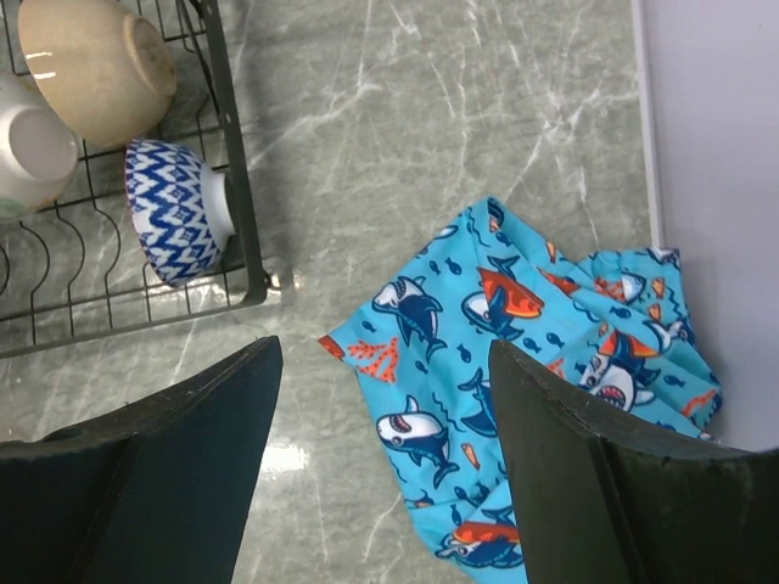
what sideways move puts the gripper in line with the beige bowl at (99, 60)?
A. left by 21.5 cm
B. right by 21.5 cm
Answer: A.
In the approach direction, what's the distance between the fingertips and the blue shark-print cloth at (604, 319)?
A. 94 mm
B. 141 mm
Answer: B.
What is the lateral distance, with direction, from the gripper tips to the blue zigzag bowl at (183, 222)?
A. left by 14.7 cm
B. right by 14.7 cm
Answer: A.
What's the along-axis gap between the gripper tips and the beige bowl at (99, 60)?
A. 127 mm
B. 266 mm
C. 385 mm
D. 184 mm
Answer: B.
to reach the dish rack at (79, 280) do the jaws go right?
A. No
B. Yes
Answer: A.
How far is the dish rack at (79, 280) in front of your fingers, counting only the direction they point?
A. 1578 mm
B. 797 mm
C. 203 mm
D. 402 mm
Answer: C.
